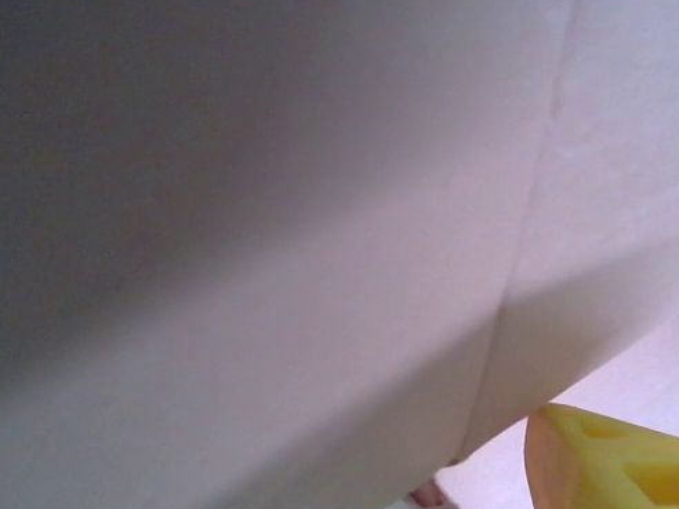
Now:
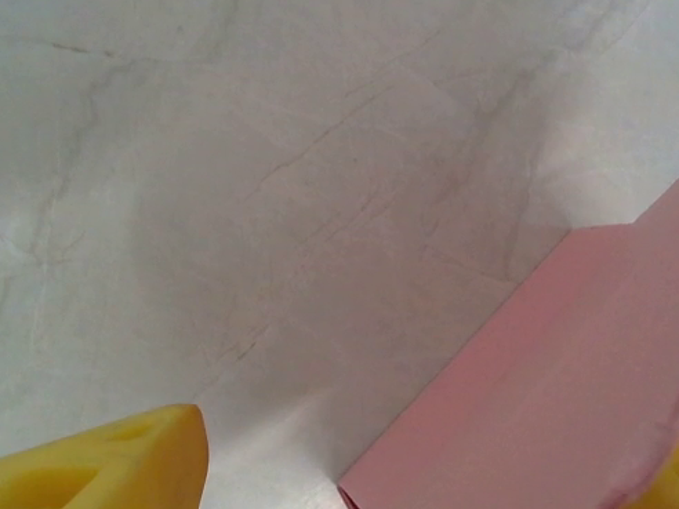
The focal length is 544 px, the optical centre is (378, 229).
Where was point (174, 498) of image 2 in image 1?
on the gripper
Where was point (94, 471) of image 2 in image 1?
on the gripper
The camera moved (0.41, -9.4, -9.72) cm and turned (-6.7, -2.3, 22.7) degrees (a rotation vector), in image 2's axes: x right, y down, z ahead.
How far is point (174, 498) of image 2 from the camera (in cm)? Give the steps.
Match in image 1: it moves with the camera, so can't triangulate
Depth ≈ 8.1 cm
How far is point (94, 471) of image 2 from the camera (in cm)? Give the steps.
Match in image 1: it moves with the camera, so can't triangulate
Depth ≈ 6.9 cm
